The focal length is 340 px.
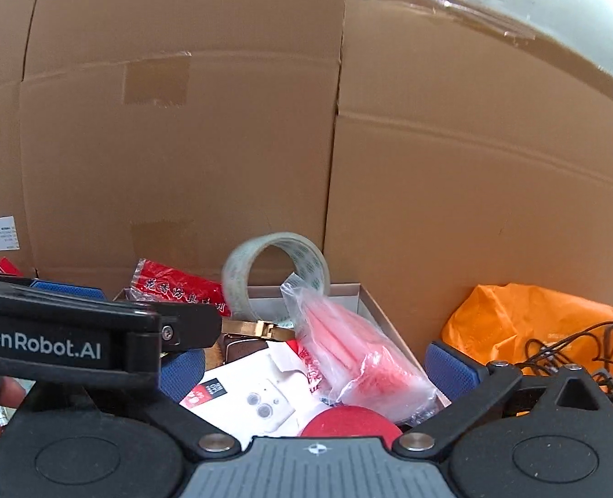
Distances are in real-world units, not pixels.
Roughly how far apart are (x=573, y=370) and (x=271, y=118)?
0.297 m

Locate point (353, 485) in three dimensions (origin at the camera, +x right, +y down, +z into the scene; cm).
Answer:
(0.7, 3.8, 4.5)

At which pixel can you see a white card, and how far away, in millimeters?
(253, 399), 178 millimeters

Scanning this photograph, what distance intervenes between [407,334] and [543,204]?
0.246 meters

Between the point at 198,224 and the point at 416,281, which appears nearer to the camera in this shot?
the point at 198,224

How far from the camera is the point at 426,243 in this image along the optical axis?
357mm

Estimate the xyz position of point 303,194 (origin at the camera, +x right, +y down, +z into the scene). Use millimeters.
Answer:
(-3, -53, 329)

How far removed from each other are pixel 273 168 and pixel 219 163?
52 mm

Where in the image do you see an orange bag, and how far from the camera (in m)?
(536, 326), 0.368 m

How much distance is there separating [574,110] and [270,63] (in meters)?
0.392

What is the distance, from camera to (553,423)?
5.0 cm

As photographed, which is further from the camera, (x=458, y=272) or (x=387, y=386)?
(x=458, y=272)

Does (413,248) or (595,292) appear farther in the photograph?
(595,292)

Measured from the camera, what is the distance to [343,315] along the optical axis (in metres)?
0.230

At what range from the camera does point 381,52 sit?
0.948 ft

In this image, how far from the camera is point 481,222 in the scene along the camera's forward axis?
355 mm

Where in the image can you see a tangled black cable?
[604, 363]

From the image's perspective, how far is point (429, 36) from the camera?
0.287 meters

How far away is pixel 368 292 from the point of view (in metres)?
0.369

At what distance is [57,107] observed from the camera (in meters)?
0.254
